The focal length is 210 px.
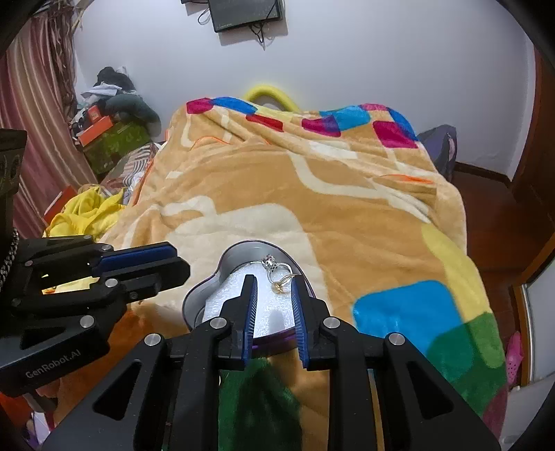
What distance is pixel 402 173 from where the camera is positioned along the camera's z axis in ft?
1.254

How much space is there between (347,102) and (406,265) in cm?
125.7

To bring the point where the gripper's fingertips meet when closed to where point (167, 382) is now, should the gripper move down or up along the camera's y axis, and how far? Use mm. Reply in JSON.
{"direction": "down", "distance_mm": 19}

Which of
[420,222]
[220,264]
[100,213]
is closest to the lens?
[220,264]

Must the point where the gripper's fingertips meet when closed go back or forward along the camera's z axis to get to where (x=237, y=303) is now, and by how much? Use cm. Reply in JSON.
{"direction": "back", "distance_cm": 3.5}

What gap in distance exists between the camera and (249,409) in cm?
11.1

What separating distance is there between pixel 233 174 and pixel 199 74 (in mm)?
1328

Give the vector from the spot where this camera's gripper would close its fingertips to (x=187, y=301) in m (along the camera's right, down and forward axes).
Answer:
(-0.065, 0.019, 0.021)

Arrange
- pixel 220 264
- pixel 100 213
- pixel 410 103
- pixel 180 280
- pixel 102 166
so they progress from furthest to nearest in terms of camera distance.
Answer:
pixel 102 166
pixel 410 103
pixel 100 213
pixel 220 264
pixel 180 280

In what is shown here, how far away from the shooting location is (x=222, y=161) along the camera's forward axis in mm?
307

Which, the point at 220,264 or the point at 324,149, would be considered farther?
the point at 324,149

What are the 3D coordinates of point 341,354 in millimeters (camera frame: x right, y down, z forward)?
(24, 42, 60)

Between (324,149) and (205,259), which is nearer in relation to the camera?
(205,259)

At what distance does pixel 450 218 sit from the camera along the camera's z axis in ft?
0.960

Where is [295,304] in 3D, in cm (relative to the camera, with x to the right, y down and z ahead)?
(1.2, 3.6, 9.8)

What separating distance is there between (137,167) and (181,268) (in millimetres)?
1012

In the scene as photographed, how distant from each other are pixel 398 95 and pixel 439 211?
3.595 feet

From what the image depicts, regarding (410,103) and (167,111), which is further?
(167,111)

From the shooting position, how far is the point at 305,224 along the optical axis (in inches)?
9.25

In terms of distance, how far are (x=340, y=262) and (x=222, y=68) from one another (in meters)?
1.413

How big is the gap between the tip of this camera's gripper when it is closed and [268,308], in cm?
3.5

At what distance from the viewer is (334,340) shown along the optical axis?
6.9 cm

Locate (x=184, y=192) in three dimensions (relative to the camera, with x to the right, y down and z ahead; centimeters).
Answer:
(-13.0, -5.6, 30.1)

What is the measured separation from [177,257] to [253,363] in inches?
3.73

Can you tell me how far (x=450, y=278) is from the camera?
0.154 meters

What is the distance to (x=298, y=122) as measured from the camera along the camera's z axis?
1.976ft

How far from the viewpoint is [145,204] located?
1.038 feet
